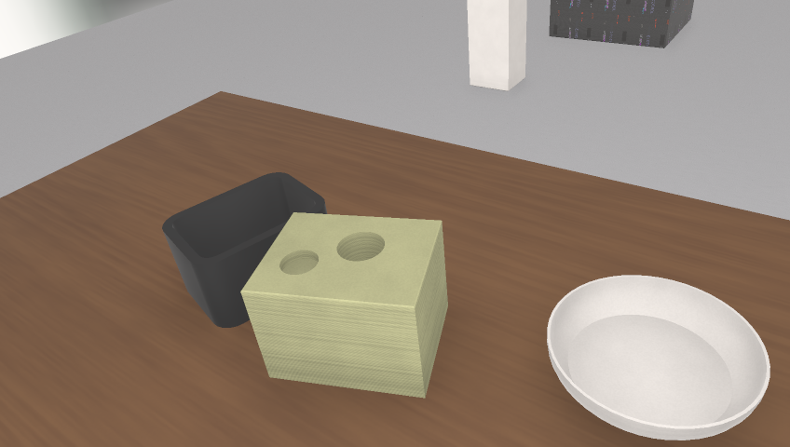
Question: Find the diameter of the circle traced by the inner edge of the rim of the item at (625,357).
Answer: ~80 mm.

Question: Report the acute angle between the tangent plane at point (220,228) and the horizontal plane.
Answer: ~90 degrees.

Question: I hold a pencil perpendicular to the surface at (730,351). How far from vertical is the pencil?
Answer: ~45 degrees.

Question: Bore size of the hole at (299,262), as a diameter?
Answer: ~17 mm.

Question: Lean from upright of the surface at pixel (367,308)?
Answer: ~1 degree.

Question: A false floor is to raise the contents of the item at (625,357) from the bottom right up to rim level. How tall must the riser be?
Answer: ~16 mm.

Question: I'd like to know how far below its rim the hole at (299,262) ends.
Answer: ~5 mm.

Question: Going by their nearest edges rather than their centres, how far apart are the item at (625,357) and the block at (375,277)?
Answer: ~49 mm.

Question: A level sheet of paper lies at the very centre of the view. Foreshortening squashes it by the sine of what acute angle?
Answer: ~35 degrees.

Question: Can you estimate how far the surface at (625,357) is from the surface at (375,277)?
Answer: ~113 mm.

